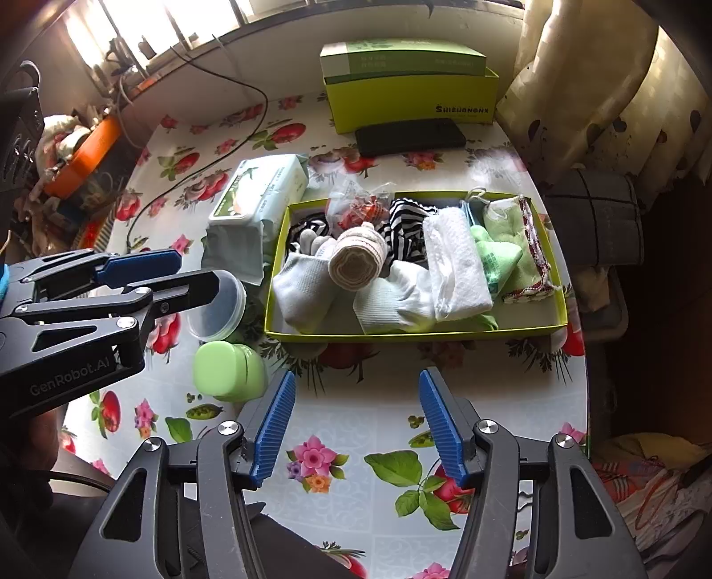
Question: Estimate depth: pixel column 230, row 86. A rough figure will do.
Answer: Pixel column 230, row 86 sits 16 in from the camera.

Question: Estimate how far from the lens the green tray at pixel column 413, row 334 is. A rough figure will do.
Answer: In camera coordinates, the green tray at pixel column 413, row 334 has a depth of 9 in.

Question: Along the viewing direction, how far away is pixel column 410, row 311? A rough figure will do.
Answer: The distance between the camera and pixel column 410, row 311 comes out to 9 in.

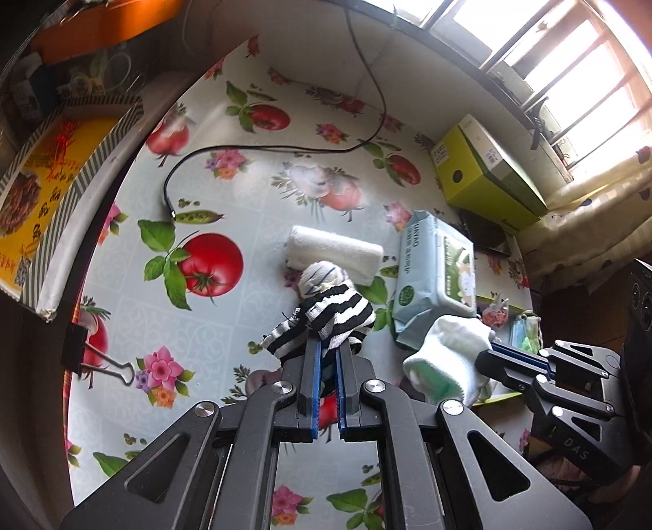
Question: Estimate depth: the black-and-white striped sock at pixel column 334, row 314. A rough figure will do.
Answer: The black-and-white striped sock at pixel column 334, row 314 sits 4 in from the camera.

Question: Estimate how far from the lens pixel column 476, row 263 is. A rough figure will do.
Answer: In camera coordinates, pixel column 476, row 263 has a depth of 15 in.

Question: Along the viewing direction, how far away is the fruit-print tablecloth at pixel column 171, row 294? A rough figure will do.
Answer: The distance between the camera and the fruit-print tablecloth at pixel column 171, row 294 comes out to 8 in.

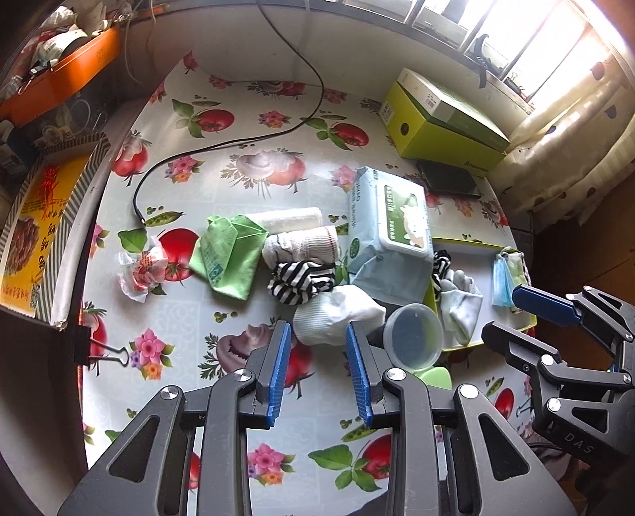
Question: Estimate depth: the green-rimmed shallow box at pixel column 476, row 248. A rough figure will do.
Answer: The green-rimmed shallow box at pixel column 476, row 248 sits 14 in from the camera.

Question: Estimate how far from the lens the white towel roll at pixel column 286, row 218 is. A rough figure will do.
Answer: In camera coordinates, the white towel roll at pixel column 286, row 218 has a depth of 10 in.

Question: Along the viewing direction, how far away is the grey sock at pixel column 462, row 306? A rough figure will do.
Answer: The distance between the camera and the grey sock at pixel column 462, row 306 comes out to 10 in.

